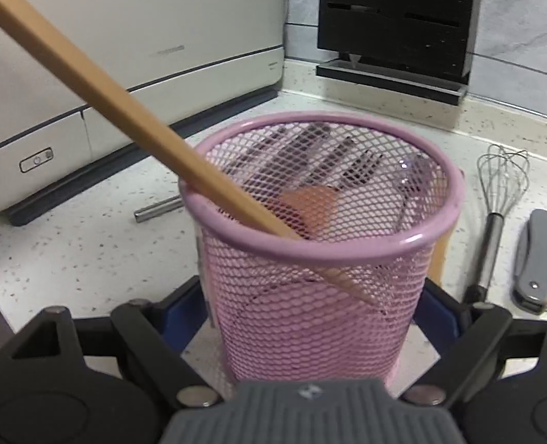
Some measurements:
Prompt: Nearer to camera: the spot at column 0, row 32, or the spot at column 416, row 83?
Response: The spot at column 0, row 32

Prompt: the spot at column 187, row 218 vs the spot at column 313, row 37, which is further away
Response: The spot at column 313, row 37

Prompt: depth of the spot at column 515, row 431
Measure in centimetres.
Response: About 4.5 centimeters

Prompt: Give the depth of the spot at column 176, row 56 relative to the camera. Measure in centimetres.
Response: About 31.8 centimeters

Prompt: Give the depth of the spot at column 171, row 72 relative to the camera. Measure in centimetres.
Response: About 32.0 centimeters

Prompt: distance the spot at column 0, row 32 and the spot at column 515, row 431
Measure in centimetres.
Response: About 29.9 centimeters

